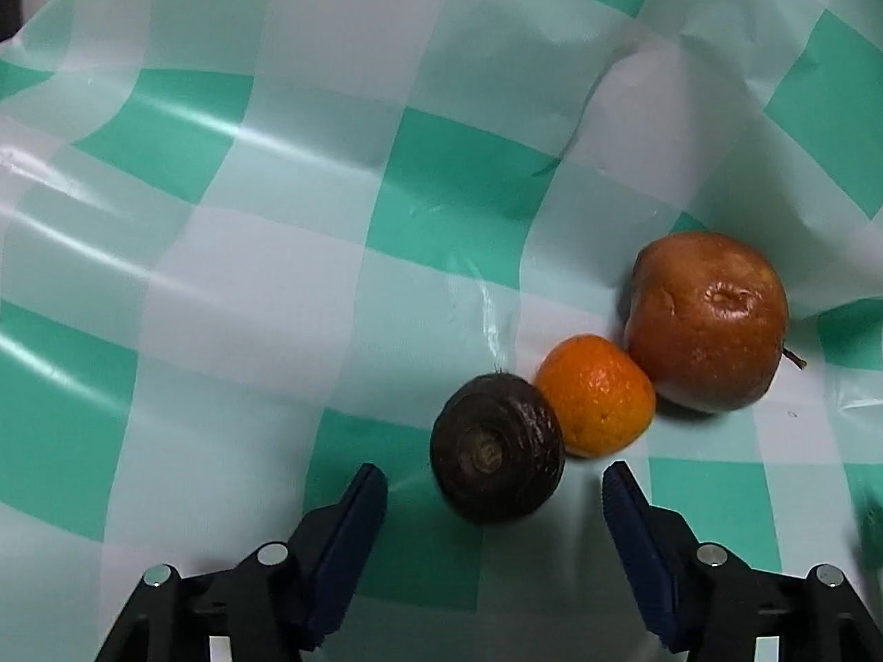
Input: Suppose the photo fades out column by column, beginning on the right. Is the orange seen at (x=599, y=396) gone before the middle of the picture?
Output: yes
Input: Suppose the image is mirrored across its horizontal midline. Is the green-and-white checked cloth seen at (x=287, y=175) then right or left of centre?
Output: left
